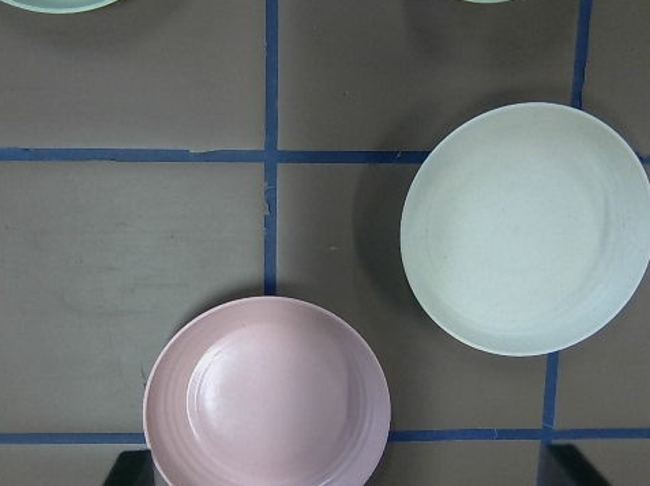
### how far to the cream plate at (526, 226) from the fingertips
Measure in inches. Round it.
Looks like 16 inches.

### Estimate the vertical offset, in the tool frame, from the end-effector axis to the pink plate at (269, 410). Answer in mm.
Go 134 millimeters down.

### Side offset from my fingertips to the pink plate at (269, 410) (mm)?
Around 36 millimeters to the left.

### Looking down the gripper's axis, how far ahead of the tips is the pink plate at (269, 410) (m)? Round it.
Approximately 0.36 meters.

